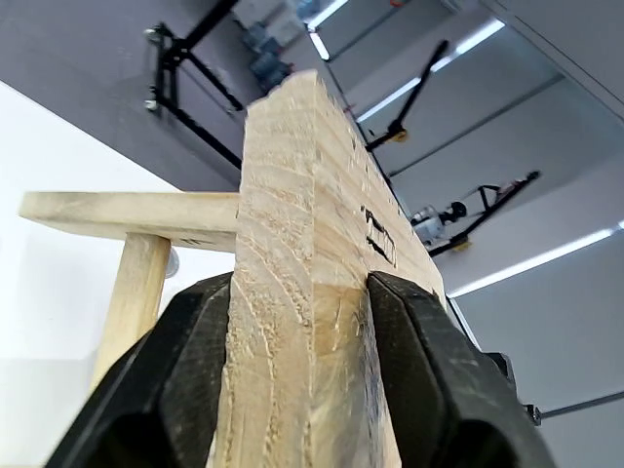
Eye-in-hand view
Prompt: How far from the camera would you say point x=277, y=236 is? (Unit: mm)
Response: Depth: 82 millimetres.

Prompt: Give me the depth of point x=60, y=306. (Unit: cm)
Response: Depth: 24.1 centimetres.

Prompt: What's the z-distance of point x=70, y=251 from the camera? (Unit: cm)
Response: It's 26.6 centimetres away.

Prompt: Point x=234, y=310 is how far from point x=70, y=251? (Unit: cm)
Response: roughly 27.2 centimetres

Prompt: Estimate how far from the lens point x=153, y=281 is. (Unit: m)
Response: Maybe 0.140 metres.

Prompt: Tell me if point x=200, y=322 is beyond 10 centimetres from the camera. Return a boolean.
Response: false

